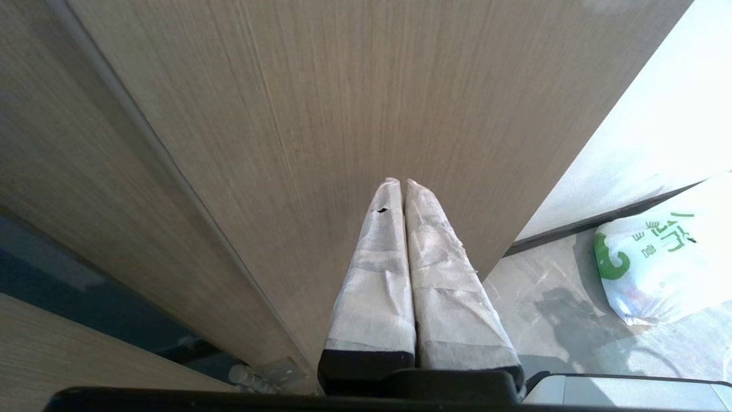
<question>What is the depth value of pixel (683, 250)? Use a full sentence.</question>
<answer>The distance between the camera and pixel (683, 250) comes out to 25.7 inches.</answer>
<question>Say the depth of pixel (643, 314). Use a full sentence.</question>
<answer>Pixel (643, 314) lies at roughly 28.9 inches from the camera.</answer>
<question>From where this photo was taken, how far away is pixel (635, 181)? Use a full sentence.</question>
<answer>From the look of it, pixel (635, 181) is 30.1 inches from the camera.</answer>
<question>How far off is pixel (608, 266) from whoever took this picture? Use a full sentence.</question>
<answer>In this image, the depth of pixel (608, 266) is roughly 30.7 inches.</answer>
